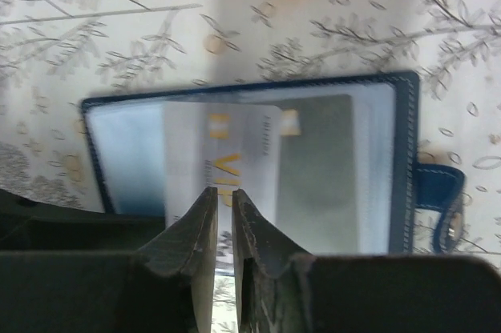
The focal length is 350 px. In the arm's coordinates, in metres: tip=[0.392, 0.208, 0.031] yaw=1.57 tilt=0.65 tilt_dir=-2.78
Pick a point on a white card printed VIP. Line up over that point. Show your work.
White card printed VIP: at (221, 137)
Going straight down, the gripper lands at: (233, 183)
Gap right in the picture ~ -0.005 m
Gap up in the picture ~ 0.023 m
Picture right, in the arm's axes = (cos(yaw), sin(yaw)) = (cos(1.57), sin(1.57)) = (0.001, 1.000)
Picture up, in the arm's axes = (-sin(yaw), cos(yaw)) = (-1.000, 0.001)
Move = gap right * picture right + gap up * picture up = -0.005 * (0.001, 1.000) + 0.023 * (-1.000, 0.001) = (-0.023, -0.005) m
Goal = tip + move = (0.392, 0.208) + (-0.023, -0.005) = (0.369, 0.203) m
Distance to move = sqrt((-0.023)**2 + (-0.005)**2) = 0.024 m
Already lined up (within 0.02 m)? 0.024 >= 0.02, so no
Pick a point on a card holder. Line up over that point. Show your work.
Card holder: at (401, 185)
Going straight down, the gripper lands at: (233, 183)
Gap right in the picture ~ 0.075 m
Gap up in the picture ~ 0.002 m
Picture right, in the arm's axes = (cos(yaw), sin(yaw)) = (cos(1.57), sin(1.57)) = (0.001, 1.000)
Picture up, in the arm's axes = (-sin(yaw), cos(yaw)) = (-1.000, 0.001)
Move = gap right * picture right + gap up * picture up = 0.075 * (0.001, 1.000) + 0.002 * (-1.000, 0.001) = (-0.002, 0.075) m
Goal = tip + move = (0.392, 0.208) + (-0.002, 0.075) = (0.390, 0.283) m
Distance to move = sqrt((-0.002)**2 + 0.075**2) = 0.075 m
Already lined up (within 0.02 m)? 0.075 >= 0.02, so no
